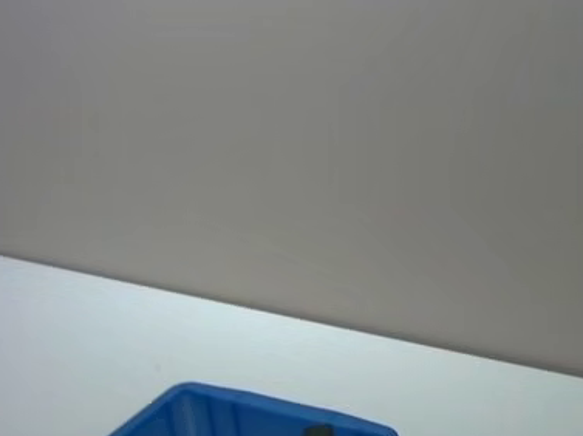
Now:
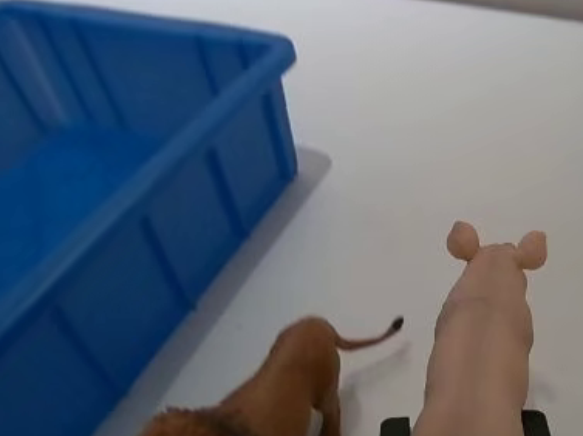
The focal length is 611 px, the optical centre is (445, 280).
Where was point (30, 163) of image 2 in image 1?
out of view
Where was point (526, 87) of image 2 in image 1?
out of view
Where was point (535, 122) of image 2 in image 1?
out of view
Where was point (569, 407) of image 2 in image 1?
out of view
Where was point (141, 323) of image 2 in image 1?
out of view
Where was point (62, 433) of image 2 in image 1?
out of view
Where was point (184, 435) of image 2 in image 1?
out of view
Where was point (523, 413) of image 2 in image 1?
out of view
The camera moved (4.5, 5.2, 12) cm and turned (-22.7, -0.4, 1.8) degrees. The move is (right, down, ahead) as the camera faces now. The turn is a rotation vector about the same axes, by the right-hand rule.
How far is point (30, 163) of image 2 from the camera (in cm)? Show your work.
Match in image 1: out of view, so can't triangulate
Depth ≈ 33.8 cm
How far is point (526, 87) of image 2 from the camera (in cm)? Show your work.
Match in image 1: out of view, so can't triangulate
Depth ≈ 39.4 cm
